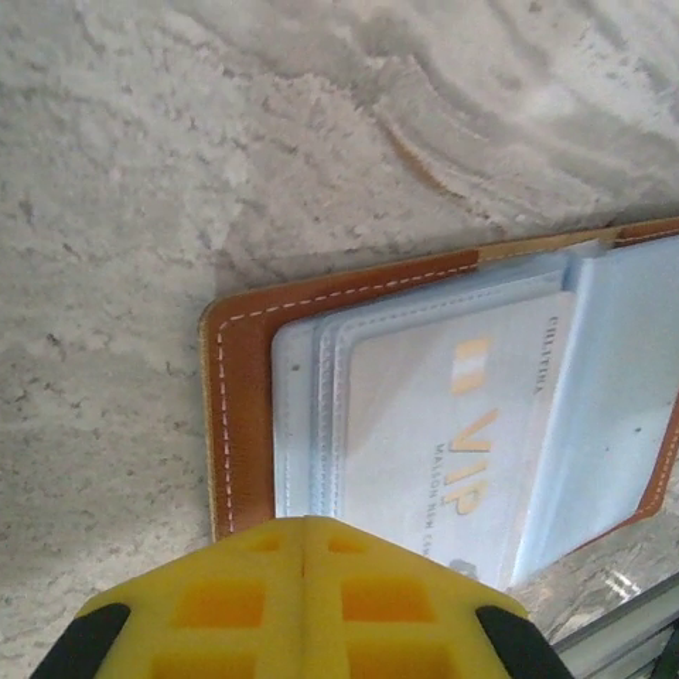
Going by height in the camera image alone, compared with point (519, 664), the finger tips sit higher.
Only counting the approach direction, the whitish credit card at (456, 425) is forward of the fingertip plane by 0.025 m.
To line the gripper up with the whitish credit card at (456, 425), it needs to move 0.031 m right.
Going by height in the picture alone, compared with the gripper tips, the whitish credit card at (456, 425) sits higher.
